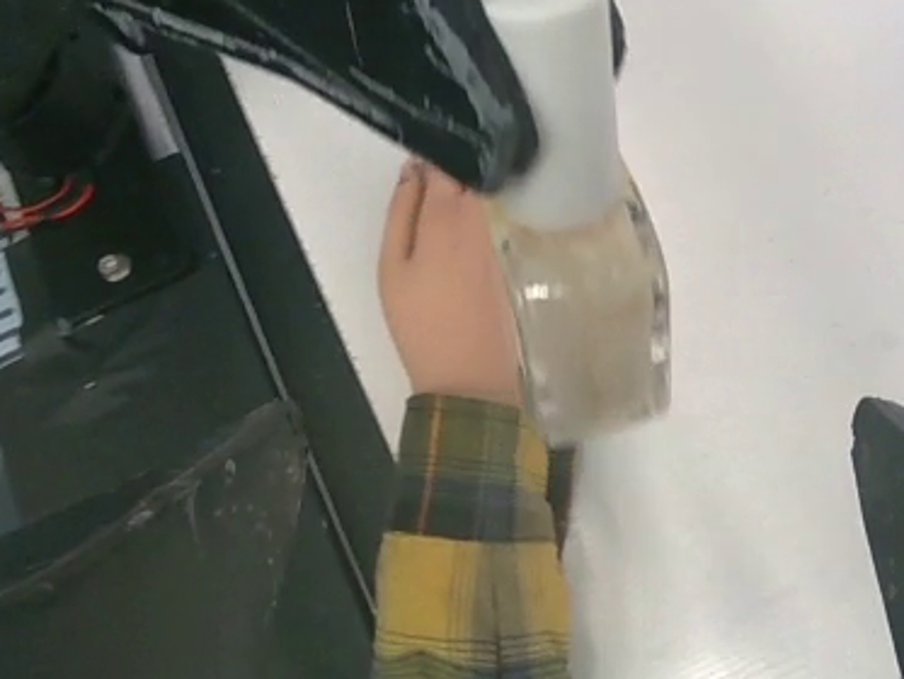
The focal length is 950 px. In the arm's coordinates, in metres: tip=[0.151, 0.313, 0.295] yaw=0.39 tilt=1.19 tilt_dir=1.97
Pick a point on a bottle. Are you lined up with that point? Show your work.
Bottle: pixel (575, 238)
Going straight down, the gripper lands at: (578, 421)
Error right in the image ≈ 0.001 m
Error up in the image ≈ 0.017 m
Image right, in the arm's axes = (cos(yaw), sin(yaw)) = (cos(0.39), sin(0.39)) = (0.925, 0.380)
Image up, in the arm's axes = (-sin(yaw), cos(yaw)) = (-0.380, 0.925)
Move = error right · image right + error up · image up = 0.001 · (0.925, 0.380) + 0.017 · (-0.380, 0.925) = (-0.006, 0.016) m
Goal = tip + move = (0.151, 0.313) + (-0.006, 0.016) = (0.145, 0.329) m
Distance to move = √((-0.006)² + 0.016²) = 0.017 m
Lined up (within 0.02 m)? 0.017 < 0.02, so yes
